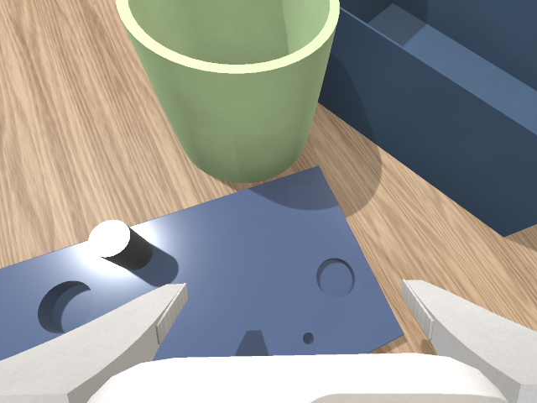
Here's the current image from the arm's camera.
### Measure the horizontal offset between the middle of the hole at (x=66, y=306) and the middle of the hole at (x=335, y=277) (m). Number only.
0.14

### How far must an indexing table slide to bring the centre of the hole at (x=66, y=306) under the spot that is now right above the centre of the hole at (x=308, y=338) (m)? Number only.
0.12

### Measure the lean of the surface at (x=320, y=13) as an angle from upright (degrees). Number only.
0

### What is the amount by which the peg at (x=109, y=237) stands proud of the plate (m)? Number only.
0.03

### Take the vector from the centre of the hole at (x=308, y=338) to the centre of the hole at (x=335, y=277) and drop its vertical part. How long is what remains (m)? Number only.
0.04

